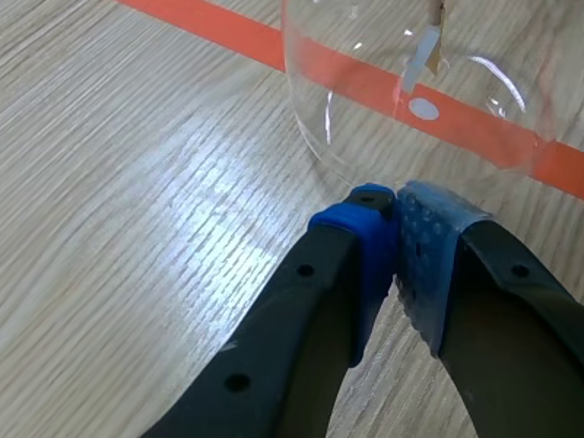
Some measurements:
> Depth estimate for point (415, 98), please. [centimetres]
21.3 cm
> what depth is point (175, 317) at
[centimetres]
17.8 cm
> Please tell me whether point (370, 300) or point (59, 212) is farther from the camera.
Point (59, 212)
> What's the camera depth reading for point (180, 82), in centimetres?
22.9 cm
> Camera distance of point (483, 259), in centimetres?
10.7 cm
